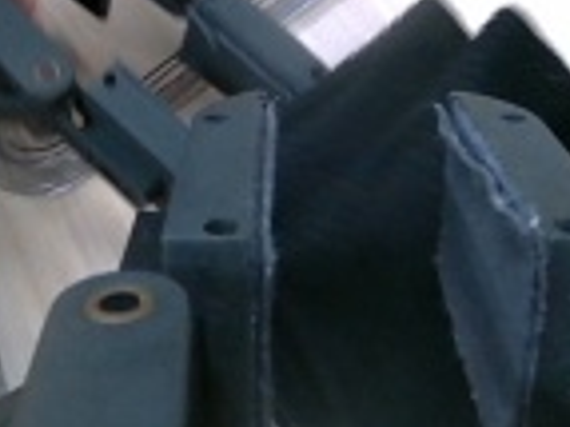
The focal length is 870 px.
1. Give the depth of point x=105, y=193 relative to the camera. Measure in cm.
23 cm.
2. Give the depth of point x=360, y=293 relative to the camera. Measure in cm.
16 cm.
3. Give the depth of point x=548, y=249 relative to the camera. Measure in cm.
7 cm.
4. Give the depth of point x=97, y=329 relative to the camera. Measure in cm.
7 cm.
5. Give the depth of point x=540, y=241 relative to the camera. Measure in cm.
7 cm.
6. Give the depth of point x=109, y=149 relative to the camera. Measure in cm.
16 cm.
